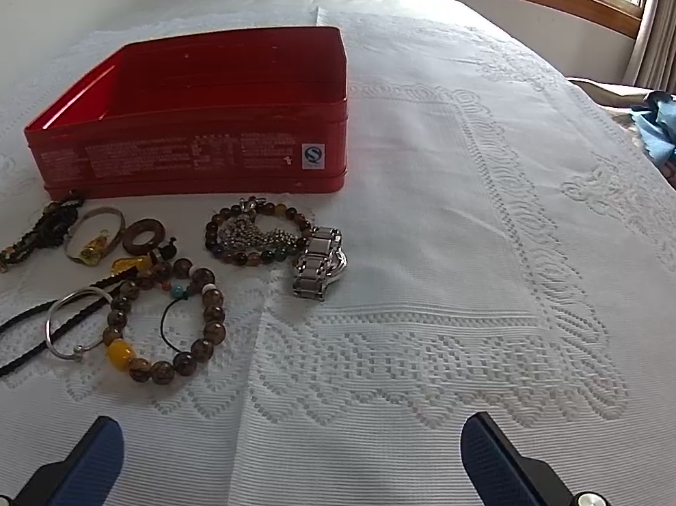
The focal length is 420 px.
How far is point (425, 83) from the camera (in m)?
0.433
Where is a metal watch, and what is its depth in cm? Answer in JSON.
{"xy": [320, 265], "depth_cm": 22.7}
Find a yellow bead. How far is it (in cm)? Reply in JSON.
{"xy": [119, 354], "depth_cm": 19.7}
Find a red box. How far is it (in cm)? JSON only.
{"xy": [240, 110], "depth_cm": 24.7}
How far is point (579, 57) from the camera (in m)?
1.609
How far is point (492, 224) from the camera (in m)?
0.263
